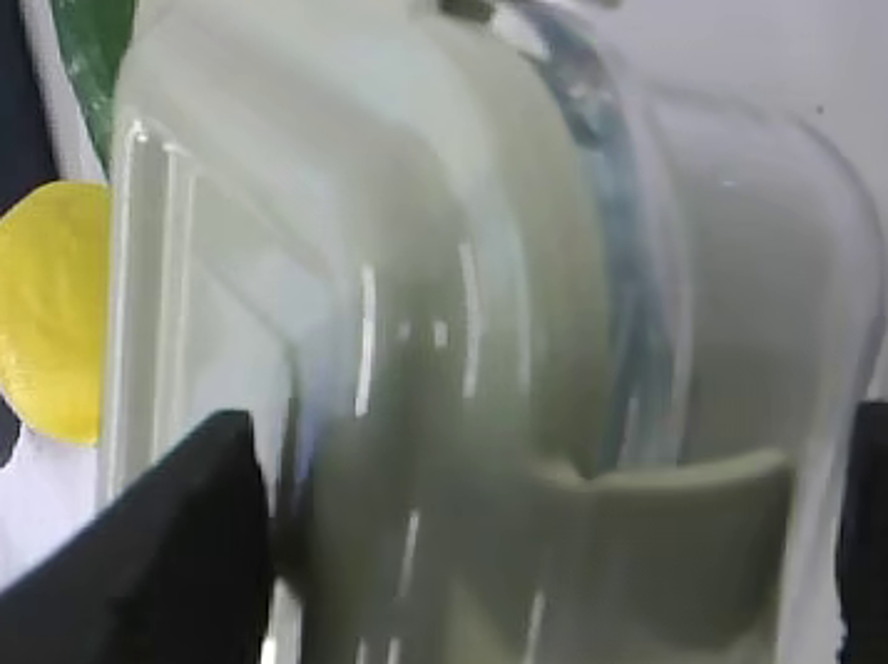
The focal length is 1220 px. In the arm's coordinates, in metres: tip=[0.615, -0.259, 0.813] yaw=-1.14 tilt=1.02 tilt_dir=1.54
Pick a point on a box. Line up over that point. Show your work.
Box: at (553, 451)
Going straight down, the gripper lands at: (546, 489)
Offset right in the picture: about 0.027 m
Offset up in the picture: about 0.011 m
Picture right, in the arm's axes = (cos(yaw), sin(yaw)) = (cos(-1.14), sin(-1.14)) = (0.418, -0.909)
Picture up, in the arm's axes = (-sin(yaw), cos(yaw)) = (0.909, 0.418)
Move = offset right * picture right + offset up * picture up = 0.027 * (0.418, -0.909) + 0.011 * (0.909, 0.418) = (0.021, -0.020) m
New position = tip + move = (0.615, -0.259) + (0.021, -0.020) = (0.636, -0.279) m
Length of the move = sqrt(0.021^2 + (-0.020)^2) = 0.029 m
Lined up already (within 0.02 m)? 0.029 >= 0.02, so no
